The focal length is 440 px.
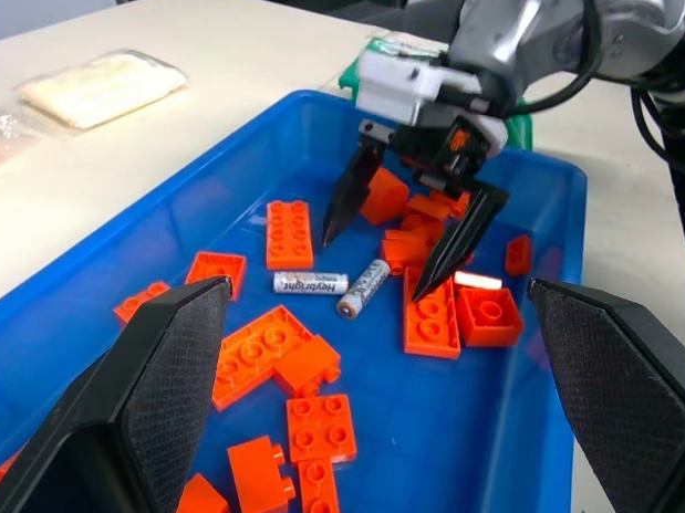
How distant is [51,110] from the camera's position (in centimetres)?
39.8

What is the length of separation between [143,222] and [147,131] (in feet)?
0.74

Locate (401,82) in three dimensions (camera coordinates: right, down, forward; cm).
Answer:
(2.7, -8.1, 20.1)

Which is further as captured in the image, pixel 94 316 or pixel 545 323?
pixel 94 316

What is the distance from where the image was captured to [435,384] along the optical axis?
23.0cm

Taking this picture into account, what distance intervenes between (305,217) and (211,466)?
16.8 centimetres

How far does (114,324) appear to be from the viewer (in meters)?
0.23

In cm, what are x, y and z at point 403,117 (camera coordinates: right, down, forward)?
(2.9, -6.7, 20.9)

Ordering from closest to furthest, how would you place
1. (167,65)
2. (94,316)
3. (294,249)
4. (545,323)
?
(545,323), (94,316), (294,249), (167,65)

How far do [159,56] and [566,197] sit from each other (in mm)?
499

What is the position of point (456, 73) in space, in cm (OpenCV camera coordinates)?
(5.5, -8.9, 21.0)

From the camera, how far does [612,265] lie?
0.32 m

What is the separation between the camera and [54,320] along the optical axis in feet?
0.65

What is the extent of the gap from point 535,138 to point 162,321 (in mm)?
477

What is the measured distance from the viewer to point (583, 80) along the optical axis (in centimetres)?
22.6

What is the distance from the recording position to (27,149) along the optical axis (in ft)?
1.23

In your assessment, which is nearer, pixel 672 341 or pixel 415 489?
pixel 672 341

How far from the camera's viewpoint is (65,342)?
8.12 inches

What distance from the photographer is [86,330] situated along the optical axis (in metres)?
0.22

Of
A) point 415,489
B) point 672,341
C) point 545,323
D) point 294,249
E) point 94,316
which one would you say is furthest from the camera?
point 294,249

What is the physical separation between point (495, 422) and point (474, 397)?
0.02m

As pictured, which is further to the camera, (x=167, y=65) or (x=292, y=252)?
(x=167, y=65)

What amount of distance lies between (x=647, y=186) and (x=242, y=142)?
385 mm
